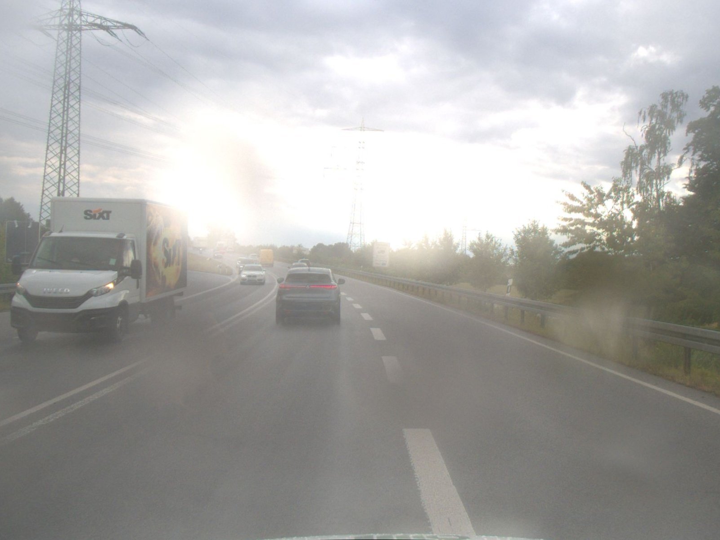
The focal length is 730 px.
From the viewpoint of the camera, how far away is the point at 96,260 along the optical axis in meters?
16.2

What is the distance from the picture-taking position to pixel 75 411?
7.79 m

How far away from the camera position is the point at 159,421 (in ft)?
24.4

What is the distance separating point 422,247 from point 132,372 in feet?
194

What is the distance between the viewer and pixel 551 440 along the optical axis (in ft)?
21.7

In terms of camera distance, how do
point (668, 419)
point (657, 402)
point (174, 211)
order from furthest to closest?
point (174, 211) → point (657, 402) → point (668, 419)

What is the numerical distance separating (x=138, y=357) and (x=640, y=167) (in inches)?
2001

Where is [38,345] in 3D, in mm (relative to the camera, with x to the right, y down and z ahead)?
(-6460, 1453, 14723)

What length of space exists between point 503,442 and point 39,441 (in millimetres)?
4101

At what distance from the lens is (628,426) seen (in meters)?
7.13

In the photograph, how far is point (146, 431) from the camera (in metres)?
6.79

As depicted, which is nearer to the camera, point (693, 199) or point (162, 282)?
point (162, 282)

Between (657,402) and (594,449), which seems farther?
(657,402)

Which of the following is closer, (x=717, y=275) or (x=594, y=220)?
(x=717, y=275)

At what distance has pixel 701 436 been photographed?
22.1 feet

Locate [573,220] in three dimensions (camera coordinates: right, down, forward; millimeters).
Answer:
(8834, -1932, 29818)

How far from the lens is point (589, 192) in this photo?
29.8 meters

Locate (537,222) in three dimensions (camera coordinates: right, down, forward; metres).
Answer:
(9.52, -2.40, 38.80)

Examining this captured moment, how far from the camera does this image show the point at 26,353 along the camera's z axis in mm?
12844

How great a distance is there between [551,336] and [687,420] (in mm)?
9378

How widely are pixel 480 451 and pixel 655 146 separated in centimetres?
5390

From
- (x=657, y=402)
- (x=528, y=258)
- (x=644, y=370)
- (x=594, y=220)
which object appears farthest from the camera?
(x=528, y=258)

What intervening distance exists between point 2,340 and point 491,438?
469 inches
